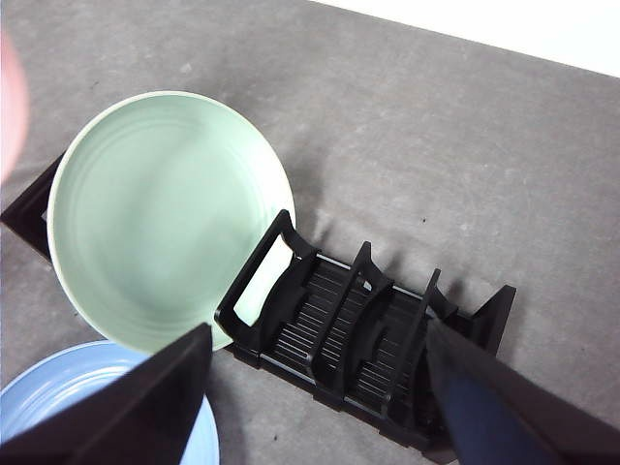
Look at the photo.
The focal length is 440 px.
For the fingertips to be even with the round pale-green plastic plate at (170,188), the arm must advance 23.6 centimeters.
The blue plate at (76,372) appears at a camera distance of 36.2 centimeters.
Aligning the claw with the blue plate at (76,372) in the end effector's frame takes 20.0 centimeters to the left and 16.8 centimeters down.
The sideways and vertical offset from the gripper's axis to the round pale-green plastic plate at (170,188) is 11.8 centimeters to the left and 2.3 centimeters down.
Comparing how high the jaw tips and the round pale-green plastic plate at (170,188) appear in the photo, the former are lower.
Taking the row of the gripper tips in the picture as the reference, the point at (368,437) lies below it.
